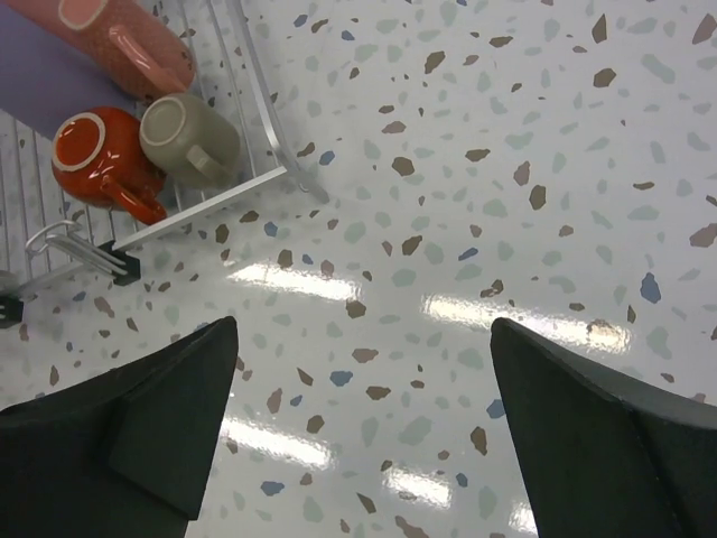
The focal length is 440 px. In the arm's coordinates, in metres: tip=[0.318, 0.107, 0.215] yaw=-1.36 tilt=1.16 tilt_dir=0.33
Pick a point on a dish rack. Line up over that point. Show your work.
Dish rack: at (56, 238)
Where the gripper would land: (435, 366)
Offset right in the picture ≈ -0.248 m
Offset up in the picture ≈ 0.085 m
Picture right, in the arm's axes = (cos(yaw), sin(yaw)) = (cos(-1.36), sin(-1.36)) = (0.209, -0.978)
Picture up, in the arm's axes = (-sin(yaw), cos(yaw)) = (0.978, 0.209)
Move = offset right · picture right + offset up · picture up = -0.248 · (0.209, -0.978) + 0.085 · (0.978, 0.209) = (0.031, 0.260) m
Target = tip + move = (0.318, 0.107) + (0.031, 0.260) = (0.349, 0.367) m
Length of the move = √(0.031² + 0.260²) = 0.262 m
Lined up before the move (within 0.02 m)? 0.262 ≥ 0.02, so no
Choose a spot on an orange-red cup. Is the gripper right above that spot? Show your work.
Orange-red cup: at (101, 165)
Where the gripper would land: (435, 366)
Offset right in the picture ≈ -0.233 m
Offset up in the picture ≈ 0.146 m
Picture right, in the arm's axes = (cos(yaw), sin(yaw)) = (cos(-1.36), sin(-1.36)) = (0.209, -0.978)
Picture up, in the arm's axes = (-sin(yaw), cos(yaw)) = (0.978, 0.209)
Move = offset right · picture right + offset up · picture up = -0.233 · (0.209, -0.978) + 0.146 · (0.978, 0.209) = (0.094, 0.258) m
Target = tip + move = (0.318, 0.107) + (0.094, 0.258) = (0.412, 0.365) m
Length of the move = √(0.094² + 0.258²) = 0.275 m
Lined up (within 0.02 m)? 0.275 ≥ 0.02, so no
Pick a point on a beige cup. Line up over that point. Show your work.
Beige cup: at (185, 137)
Where the gripper would land: (435, 366)
Offset right in the picture ≈ -0.162 m
Offset up in the picture ≈ 0.160 m
Picture right, in the arm's axes = (cos(yaw), sin(yaw)) = (cos(-1.36), sin(-1.36)) = (0.209, -0.978)
Picture up, in the arm's axes = (-sin(yaw), cos(yaw)) = (0.978, 0.209)
Move = offset right · picture right + offset up · picture up = -0.162 · (0.209, -0.978) + 0.160 · (0.978, 0.209) = (0.123, 0.192) m
Target = tip + move = (0.318, 0.107) + (0.123, 0.192) = (0.441, 0.299) m
Length of the move = √(0.123² + 0.192²) = 0.228 m
Lined up before the move (within 0.02 m)? 0.228 ≥ 0.02, so no
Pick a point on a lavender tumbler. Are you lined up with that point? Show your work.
Lavender tumbler: at (53, 83)
Where the gripper would land: (435, 366)
Offset right in the picture ≈ -0.274 m
Offset up in the picture ≈ 0.214 m
Picture right, in the arm's axes = (cos(yaw), sin(yaw)) = (cos(-1.36), sin(-1.36)) = (0.209, -0.978)
Picture up, in the arm's axes = (-sin(yaw), cos(yaw)) = (0.978, 0.209)
Move = offset right · picture right + offset up · picture up = -0.274 · (0.209, -0.978) + 0.214 · (0.978, 0.209) = (0.152, 0.313) m
Target = tip + move = (0.318, 0.107) + (0.152, 0.313) = (0.470, 0.420) m
Length of the move = √(0.152² + 0.313²) = 0.348 m
Lined up (within 0.02 m)? 0.348 ≥ 0.02, so no
